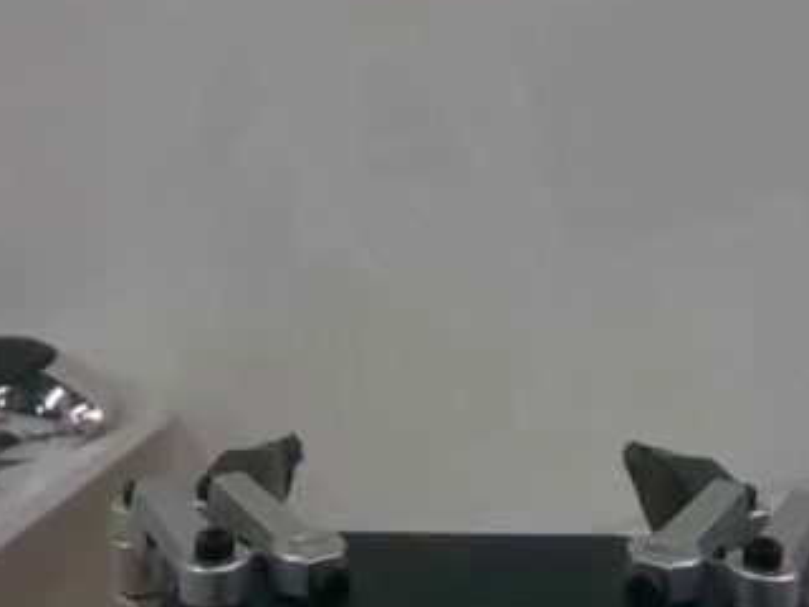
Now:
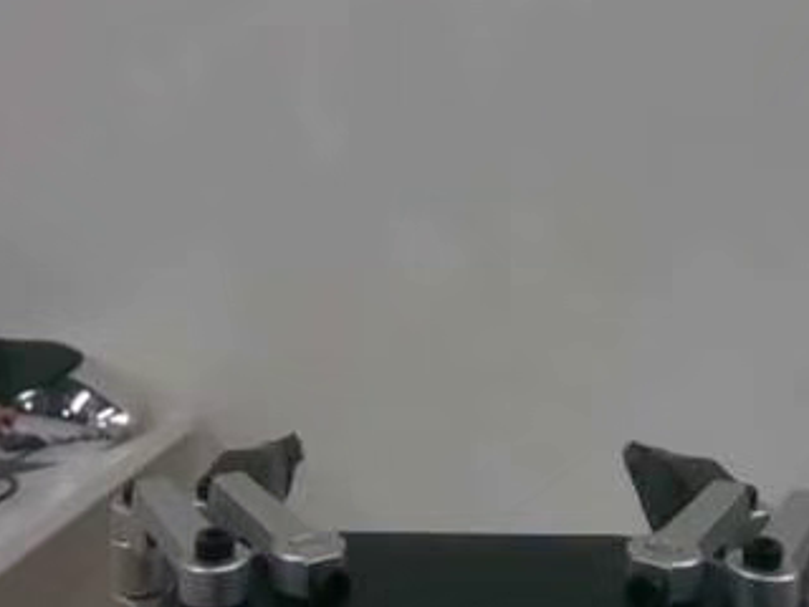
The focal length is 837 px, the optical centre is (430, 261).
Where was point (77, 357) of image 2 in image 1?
[50, 354]
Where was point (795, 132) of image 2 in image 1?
[762, 126]
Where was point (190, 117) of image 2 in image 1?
[163, 112]
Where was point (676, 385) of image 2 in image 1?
[647, 377]
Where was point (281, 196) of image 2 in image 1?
[254, 191]
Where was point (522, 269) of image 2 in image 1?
[494, 262]
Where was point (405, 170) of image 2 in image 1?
[378, 165]
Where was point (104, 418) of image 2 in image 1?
[78, 414]
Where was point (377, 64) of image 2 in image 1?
[350, 59]
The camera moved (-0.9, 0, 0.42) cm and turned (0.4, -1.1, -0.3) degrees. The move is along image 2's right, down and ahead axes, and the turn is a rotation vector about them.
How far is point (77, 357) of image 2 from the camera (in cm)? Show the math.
Same point in image 1: (50, 354)
Lens distortion: small
With the camera's turn undone = (50, 354) rotated by (-0.4, 1.1, 0.3) degrees = (68, 357)
Parallax in x = 68 - 77 = -9 px, too small to triangulate
Estimated depth ≈ 71.4 cm
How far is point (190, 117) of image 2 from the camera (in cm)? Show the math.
Same point in image 1: (163, 112)
Lens distortion: small
With the camera's turn undone = (163, 112) rotated by (-0.4, 1.1, 0.3) degrees = (182, 118)
Parallax in x = 182 - 190 = -8 px, too small to triangulate
Estimated depth ≈ 75.3 cm
